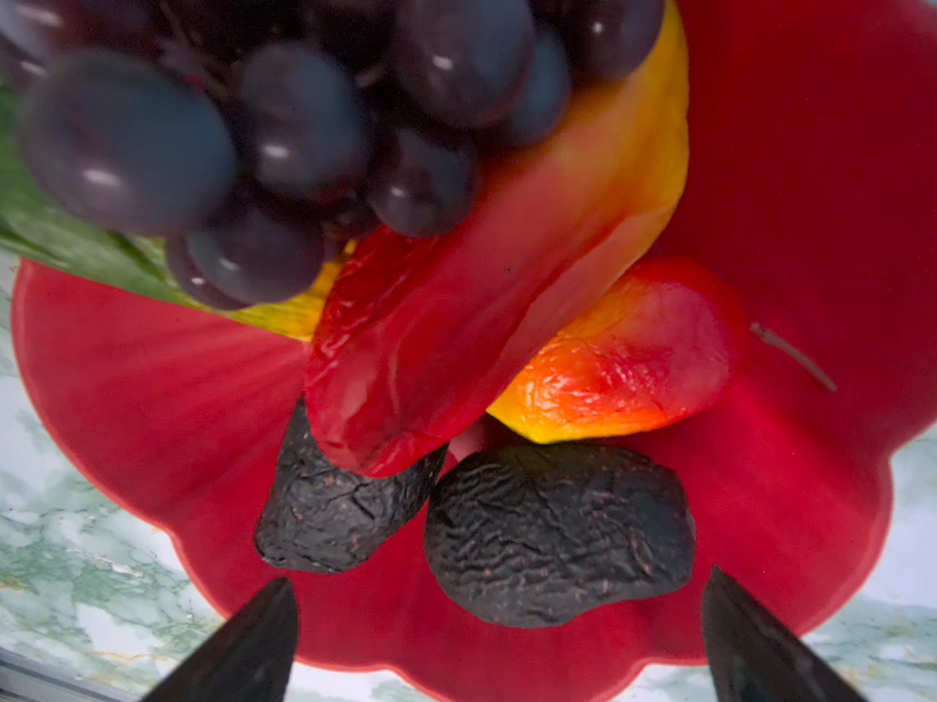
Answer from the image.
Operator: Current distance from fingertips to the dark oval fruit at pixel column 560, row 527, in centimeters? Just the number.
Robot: 3.0
